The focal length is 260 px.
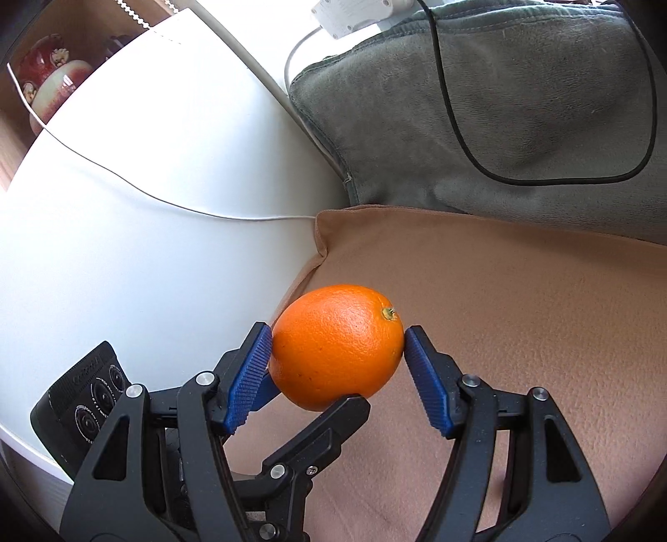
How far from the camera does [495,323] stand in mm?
172

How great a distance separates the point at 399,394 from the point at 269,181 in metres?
0.261

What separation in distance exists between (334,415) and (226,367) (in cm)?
4.7

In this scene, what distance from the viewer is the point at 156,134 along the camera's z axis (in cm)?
18.8

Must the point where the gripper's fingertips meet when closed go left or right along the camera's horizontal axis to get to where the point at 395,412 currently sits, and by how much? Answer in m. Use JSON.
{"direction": "right", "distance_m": 0.048}

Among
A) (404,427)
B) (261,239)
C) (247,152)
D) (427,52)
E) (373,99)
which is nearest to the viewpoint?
(427,52)

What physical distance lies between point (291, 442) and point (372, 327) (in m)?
0.061

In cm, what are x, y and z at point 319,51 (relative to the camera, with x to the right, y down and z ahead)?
(-1.8, -24.5, 22.3)

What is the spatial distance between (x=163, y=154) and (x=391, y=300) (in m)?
0.274

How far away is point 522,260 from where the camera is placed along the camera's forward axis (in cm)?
18.2

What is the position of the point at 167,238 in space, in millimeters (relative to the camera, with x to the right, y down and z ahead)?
(-169, -25, 219)

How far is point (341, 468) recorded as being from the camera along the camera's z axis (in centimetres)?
16.6

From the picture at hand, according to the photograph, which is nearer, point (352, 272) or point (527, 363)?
point (527, 363)

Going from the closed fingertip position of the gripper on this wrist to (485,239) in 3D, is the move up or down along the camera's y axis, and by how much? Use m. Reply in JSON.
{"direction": "up", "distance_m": 0.059}

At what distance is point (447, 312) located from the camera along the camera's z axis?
20.6 cm

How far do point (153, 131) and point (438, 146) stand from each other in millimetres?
276

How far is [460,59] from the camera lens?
0.359 feet

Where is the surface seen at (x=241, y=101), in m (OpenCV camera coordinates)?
(-0.108, -0.185, 0.239)

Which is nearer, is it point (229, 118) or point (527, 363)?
point (527, 363)

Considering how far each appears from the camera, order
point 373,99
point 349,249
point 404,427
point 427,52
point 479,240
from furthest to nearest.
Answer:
point 349,249 → point 479,240 → point 373,99 → point 404,427 → point 427,52

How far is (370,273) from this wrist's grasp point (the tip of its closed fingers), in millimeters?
160

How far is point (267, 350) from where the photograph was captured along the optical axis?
0.109 metres

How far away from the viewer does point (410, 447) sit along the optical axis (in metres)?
0.153

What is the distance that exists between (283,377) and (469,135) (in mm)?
201

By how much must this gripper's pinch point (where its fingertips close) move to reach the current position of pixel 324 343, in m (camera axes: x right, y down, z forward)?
(-0.006, -0.003, -0.024)

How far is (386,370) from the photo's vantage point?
0.351 feet
